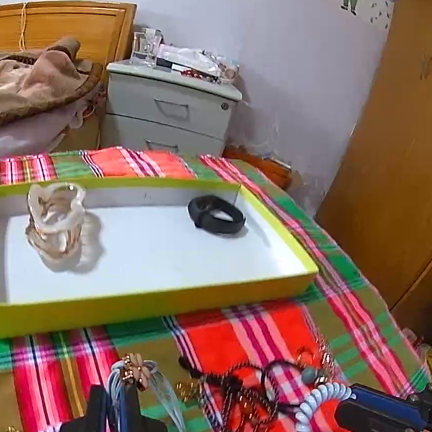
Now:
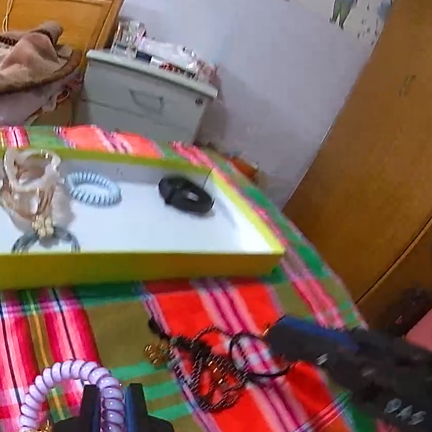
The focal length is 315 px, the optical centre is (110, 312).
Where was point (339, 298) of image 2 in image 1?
[376, 310]
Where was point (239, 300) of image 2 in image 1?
[271, 326]
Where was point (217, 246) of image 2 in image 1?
[250, 268]
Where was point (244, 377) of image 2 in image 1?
[275, 408]
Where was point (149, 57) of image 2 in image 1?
[170, 64]
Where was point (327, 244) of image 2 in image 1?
[365, 243]
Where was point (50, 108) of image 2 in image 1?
[77, 124]
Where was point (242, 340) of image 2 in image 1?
[275, 370]
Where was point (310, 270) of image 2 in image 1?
[345, 282]
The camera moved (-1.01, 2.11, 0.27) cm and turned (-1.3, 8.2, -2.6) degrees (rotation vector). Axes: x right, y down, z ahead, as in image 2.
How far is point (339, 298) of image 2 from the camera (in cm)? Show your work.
Same point in image 1: (376, 310)
Lens distortion: too large to triangulate
Estimated depth ≈ 31.7 cm
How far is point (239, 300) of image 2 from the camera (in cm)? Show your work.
Same point in image 1: (271, 326)
Lens distortion: too large to triangulate
Estimated depth ≈ 25.2 cm
